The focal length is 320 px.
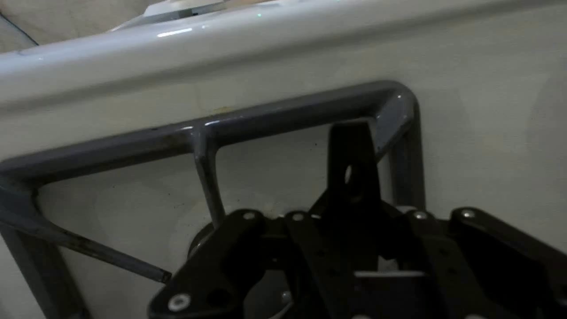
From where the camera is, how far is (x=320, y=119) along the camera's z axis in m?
0.203

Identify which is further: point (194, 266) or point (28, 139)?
point (28, 139)

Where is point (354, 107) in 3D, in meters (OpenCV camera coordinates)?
(0.043, -0.033, 0.200)

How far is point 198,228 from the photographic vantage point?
241 mm

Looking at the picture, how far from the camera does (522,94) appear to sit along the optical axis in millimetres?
211

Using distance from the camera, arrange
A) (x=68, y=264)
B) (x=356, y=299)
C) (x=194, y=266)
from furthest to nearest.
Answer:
(x=68, y=264), (x=194, y=266), (x=356, y=299)

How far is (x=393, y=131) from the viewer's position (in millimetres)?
189

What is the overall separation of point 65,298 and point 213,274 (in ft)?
0.652

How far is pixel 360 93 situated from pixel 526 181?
0.470ft

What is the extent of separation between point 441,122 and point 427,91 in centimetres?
2.4

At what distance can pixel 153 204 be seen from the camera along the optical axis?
233mm

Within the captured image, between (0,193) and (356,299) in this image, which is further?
(0,193)

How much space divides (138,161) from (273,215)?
0.098m

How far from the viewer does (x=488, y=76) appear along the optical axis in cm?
20.6

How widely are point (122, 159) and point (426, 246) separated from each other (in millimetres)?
178

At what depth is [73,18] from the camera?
0.998 meters

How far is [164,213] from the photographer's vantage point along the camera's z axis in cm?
23.5

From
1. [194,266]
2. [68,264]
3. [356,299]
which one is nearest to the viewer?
[356,299]

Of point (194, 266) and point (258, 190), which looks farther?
point (258, 190)

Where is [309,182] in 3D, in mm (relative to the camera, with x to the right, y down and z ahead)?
(17, 14, 231)

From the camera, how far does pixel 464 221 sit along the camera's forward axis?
0.123m

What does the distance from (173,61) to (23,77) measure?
8.2 centimetres

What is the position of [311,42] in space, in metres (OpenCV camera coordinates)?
(0.015, -0.069, 0.188)
